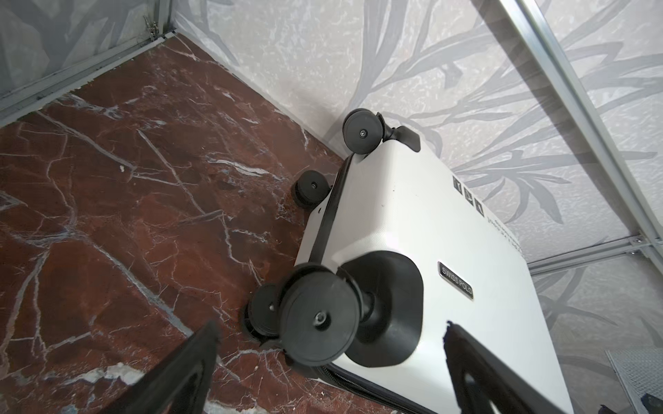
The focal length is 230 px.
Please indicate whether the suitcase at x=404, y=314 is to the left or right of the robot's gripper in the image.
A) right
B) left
A)

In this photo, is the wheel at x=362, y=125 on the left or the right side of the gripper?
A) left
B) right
B)

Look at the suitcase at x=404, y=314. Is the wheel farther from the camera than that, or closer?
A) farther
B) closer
A)

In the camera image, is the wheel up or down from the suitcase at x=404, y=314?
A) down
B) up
B)

